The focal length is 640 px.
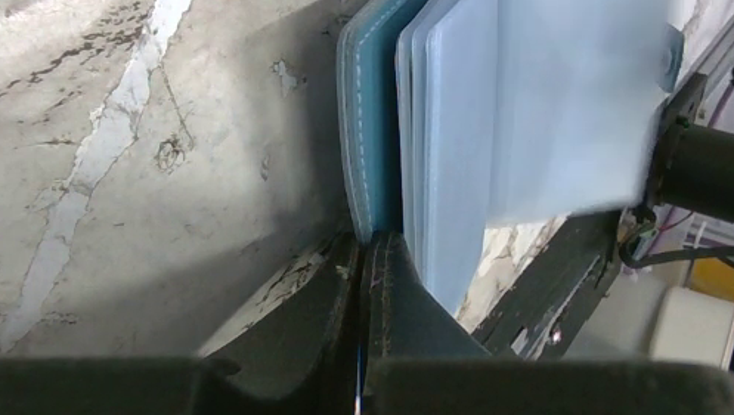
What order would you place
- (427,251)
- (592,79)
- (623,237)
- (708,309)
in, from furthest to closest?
(708,309) → (623,237) → (592,79) → (427,251)

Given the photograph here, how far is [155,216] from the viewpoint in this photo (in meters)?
0.12

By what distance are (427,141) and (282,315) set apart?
0.171 feet

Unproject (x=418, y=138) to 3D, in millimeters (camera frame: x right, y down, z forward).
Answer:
(11, -14, 130)

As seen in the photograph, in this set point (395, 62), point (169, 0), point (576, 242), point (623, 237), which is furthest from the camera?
point (623, 237)

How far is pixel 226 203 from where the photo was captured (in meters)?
0.13

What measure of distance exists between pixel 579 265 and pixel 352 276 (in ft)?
0.99

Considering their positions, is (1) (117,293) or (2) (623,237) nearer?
(1) (117,293)

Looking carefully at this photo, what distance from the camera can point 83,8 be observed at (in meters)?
0.09

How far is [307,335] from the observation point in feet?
0.28

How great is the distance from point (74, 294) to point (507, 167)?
0.13 meters

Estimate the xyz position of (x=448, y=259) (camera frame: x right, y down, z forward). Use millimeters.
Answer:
(21, 13, 163)

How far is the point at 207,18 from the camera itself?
0.364ft

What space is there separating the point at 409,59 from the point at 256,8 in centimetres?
3.0

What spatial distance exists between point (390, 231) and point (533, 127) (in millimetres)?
72

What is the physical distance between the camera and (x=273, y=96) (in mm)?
131

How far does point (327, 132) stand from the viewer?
0.15 m

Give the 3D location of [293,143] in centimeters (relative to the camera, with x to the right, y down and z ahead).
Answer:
(-1.6, -1.4, 14.0)

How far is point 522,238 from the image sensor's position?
0.934 ft

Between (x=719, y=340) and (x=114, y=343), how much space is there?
758mm

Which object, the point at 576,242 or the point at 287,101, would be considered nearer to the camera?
the point at 287,101

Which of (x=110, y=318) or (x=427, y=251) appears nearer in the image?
(x=110, y=318)

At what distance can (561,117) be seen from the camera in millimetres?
191
